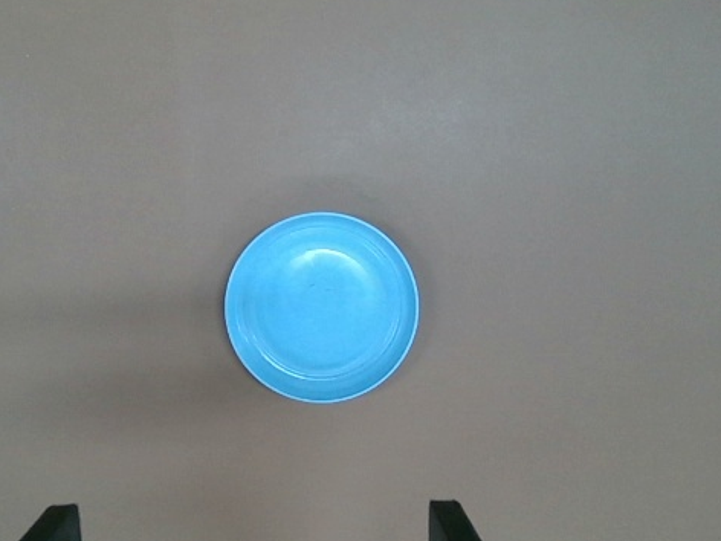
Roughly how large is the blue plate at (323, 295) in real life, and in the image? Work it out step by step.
Physical span ≈ 19.5 cm
Opposite edges: (225, 307), (417, 307)
Span in pixels = 417 − 225 = 192 px
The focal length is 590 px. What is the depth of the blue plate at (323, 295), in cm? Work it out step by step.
Distance = focal length × physical span / span in pixels = 590 × 19.5 / 192 = 59.9 cm
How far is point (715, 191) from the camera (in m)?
0.59
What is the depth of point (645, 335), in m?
0.62
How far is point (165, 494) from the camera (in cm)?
66.6
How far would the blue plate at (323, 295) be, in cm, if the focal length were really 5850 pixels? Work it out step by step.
Distance = focal length × physical span / span in pixels = 5850 × 19.5 / 192 = 594.1 cm
